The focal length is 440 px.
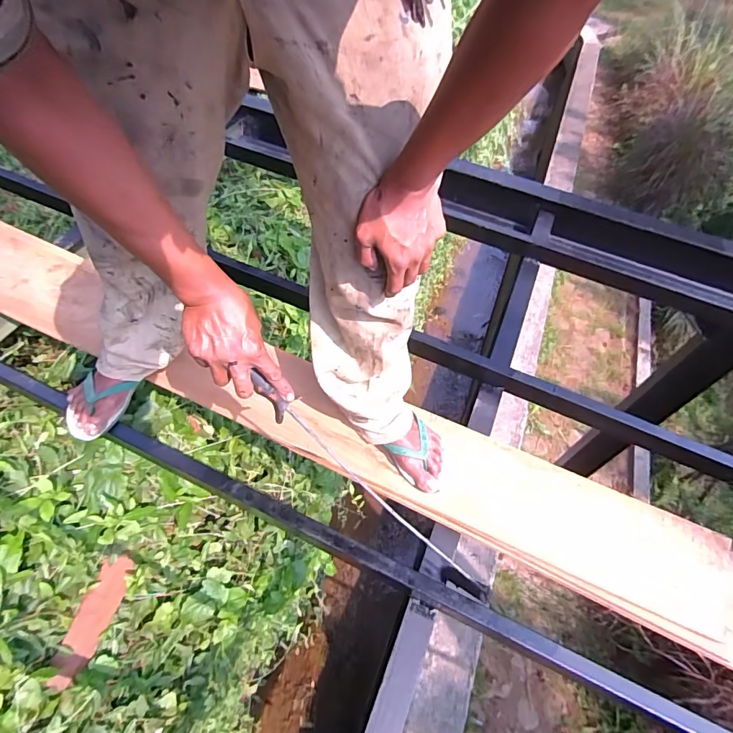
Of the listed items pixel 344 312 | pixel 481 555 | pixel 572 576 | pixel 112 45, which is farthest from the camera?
pixel 481 555

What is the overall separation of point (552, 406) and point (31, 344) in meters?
1.413

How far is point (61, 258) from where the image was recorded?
1.099 meters

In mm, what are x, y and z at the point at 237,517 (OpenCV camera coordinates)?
(-366, 423, 1225)

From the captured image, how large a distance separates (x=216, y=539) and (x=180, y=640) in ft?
0.863

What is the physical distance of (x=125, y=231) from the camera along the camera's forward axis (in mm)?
400

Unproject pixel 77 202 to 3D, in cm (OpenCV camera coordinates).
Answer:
(-25.0, -14.1, 36.8)

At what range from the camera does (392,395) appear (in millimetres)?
808

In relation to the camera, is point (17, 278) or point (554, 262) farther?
point (554, 262)

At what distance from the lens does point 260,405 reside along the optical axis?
906 mm

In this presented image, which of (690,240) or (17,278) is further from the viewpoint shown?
(690,240)

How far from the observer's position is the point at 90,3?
409 mm

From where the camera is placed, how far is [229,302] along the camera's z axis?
508 mm

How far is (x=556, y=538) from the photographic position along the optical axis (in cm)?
85.4

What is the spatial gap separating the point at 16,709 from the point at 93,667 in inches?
5.61

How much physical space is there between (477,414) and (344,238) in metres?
0.574

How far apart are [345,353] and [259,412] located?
251mm

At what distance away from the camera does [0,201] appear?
1.639 metres

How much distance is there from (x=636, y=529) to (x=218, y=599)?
957mm

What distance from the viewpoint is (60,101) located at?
0.321 meters

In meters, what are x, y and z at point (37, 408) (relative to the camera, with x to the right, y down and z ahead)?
(-0.833, 0.105, 1.079)

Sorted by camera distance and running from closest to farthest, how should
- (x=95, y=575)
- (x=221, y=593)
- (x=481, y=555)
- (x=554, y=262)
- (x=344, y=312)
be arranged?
(x=344, y=312) → (x=95, y=575) → (x=221, y=593) → (x=554, y=262) → (x=481, y=555)

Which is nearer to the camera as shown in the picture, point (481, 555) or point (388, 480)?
point (388, 480)
